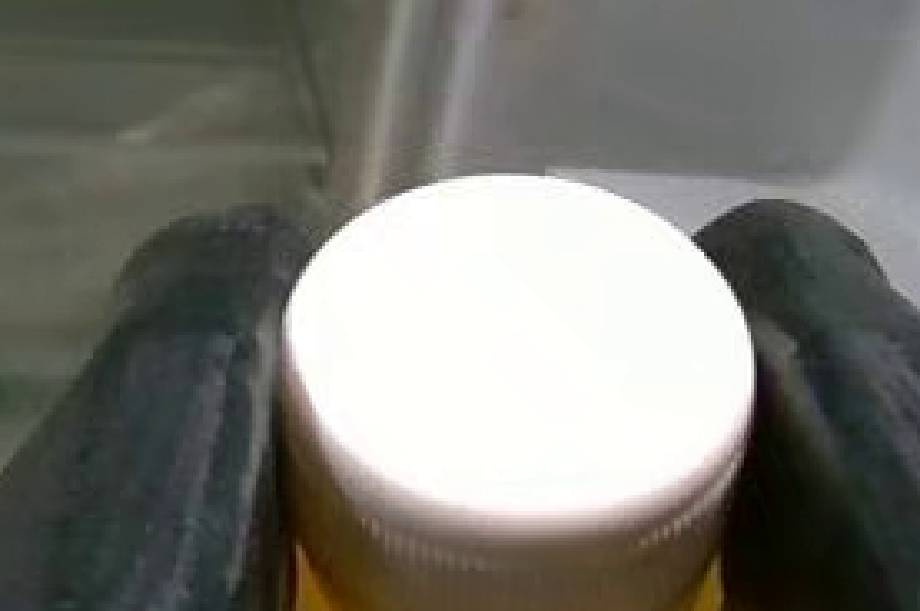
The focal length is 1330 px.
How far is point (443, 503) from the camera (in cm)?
6.9
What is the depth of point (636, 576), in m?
0.073
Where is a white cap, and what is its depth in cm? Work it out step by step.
Pixel: (513, 350)
Edge pixels: (293, 433), (742, 433)
Apparent size = 742 - 293 = 449 px
Physical size: about 2.5 cm
Depth = focal length * physical size / apparent size = 1330 * 2.5 / 449 = 7.4 cm
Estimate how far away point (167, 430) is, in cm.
6.7
